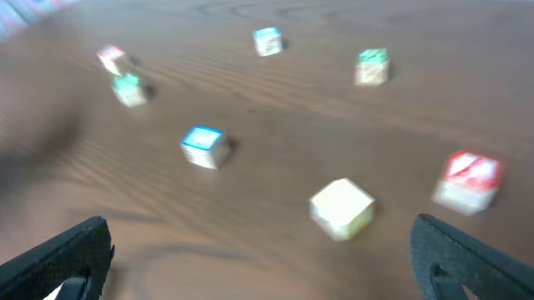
left or right to line up w/ the cube @ (341, 205)?
A. left
B. right
-> B
Is the cube @ (341, 205) beyond where the jaws end up after a 29 cm advance along their pointing direction?
A. No
B. Yes
-> A
